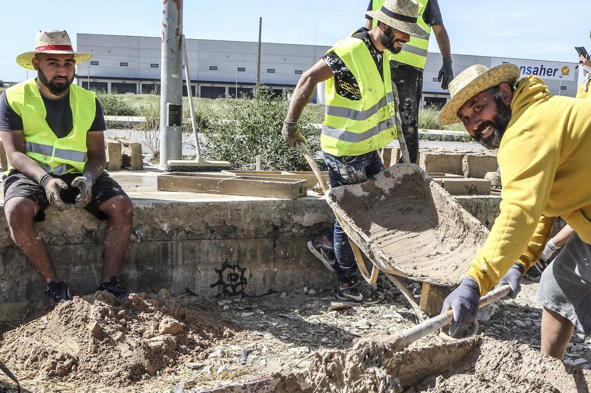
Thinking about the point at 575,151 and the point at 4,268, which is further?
the point at 4,268

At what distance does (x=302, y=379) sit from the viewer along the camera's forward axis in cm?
298

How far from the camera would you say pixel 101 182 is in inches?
198

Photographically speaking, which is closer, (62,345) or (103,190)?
(62,345)

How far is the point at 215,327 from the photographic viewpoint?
4.68m

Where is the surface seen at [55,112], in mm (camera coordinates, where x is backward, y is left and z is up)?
(-4936, 1456, 507)

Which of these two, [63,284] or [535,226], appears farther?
[63,284]

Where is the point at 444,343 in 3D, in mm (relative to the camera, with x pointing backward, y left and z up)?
(-3291, -663, -654)

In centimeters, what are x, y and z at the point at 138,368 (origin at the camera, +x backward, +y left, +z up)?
(-406, 81, -91)

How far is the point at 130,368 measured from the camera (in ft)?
13.2

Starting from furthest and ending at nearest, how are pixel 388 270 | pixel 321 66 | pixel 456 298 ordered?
pixel 321 66 > pixel 388 270 > pixel 456 298

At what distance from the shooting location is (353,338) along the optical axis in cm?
477

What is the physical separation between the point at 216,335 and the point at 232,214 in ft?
3.46

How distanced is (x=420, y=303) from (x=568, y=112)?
1854mm

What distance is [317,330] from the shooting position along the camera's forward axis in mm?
4905

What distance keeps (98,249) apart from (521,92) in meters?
3.19

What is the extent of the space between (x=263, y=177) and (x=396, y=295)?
148cm

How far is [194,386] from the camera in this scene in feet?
13.1

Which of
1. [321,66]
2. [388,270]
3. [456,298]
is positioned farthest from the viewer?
[321,66]

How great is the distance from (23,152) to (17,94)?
35 centimetres

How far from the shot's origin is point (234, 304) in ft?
17.7

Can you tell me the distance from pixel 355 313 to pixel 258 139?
3.94 m

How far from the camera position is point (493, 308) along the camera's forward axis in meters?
5.05
